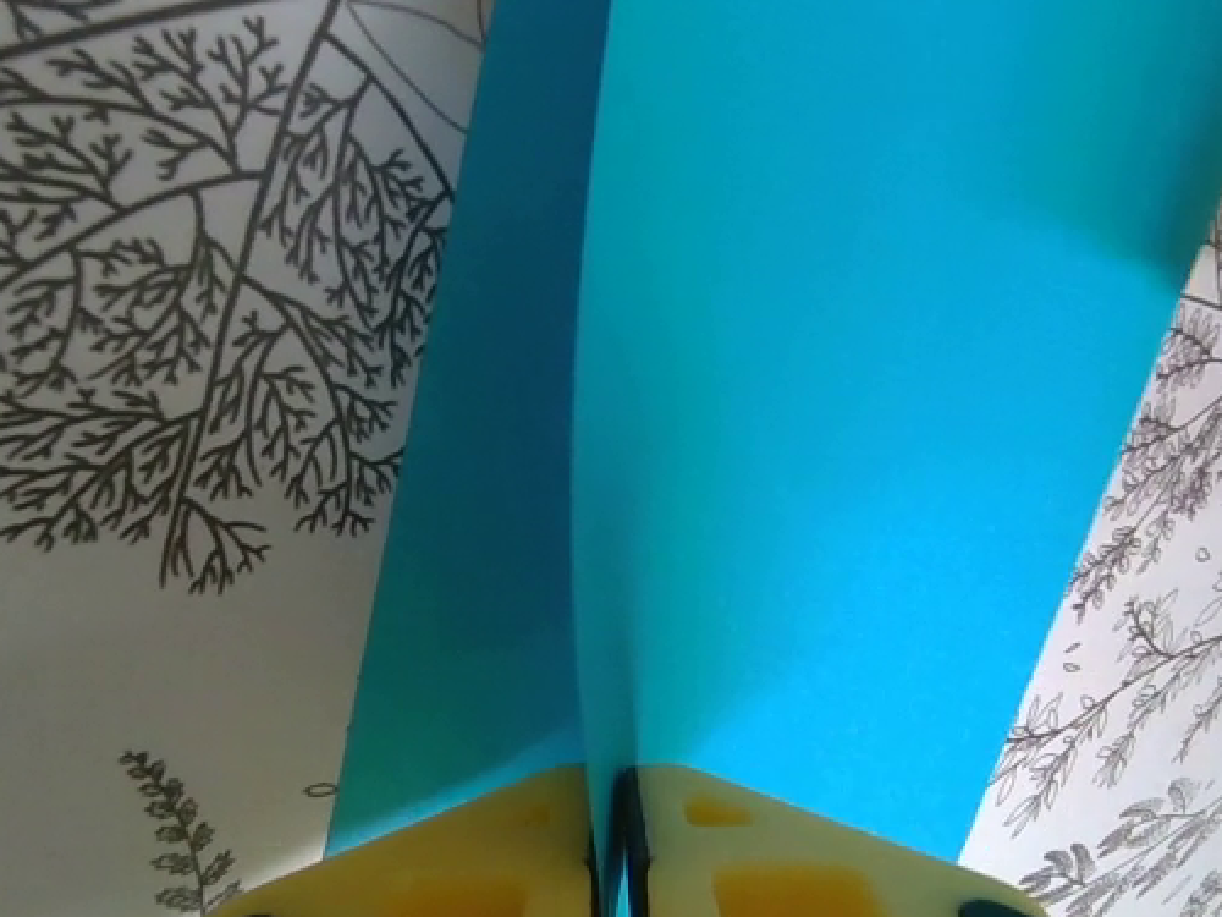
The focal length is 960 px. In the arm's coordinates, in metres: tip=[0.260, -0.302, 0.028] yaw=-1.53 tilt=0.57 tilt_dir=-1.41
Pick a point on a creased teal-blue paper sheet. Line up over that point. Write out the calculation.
Creased teal-blue paper sheet: at (922, 118)
Spot straight below the gripper: (565, 746)
Offset right in the picture ≈ 0.046 m
Offset up in the picture ≈ 0.061 m
Picture right, in the arm's axes = (cos(yaw), sin(yaw)) = (cos(-1.53), sin(-1.53)) = (0.041, -0.999)
Picture up, in the arm's axes = (-sin(yaw), cos(yaw)) = (0.999, 0.041)
Move = offset right · picture right + offset up · picture up = 0.046 · (0.041, -0.999) + 0.061 · (0.999, 0.041) = (0.063, -0.043) m
Goal = tip + move = (0.260, -0.302) + (0.063, -0.043) = (0.323, -0.345) m
Length of the move = √(0.063² + (-0.043)²) = 0.076 m
Lined up before moving (within 0.02 m)? 0.076 ≥ 0.02, so no
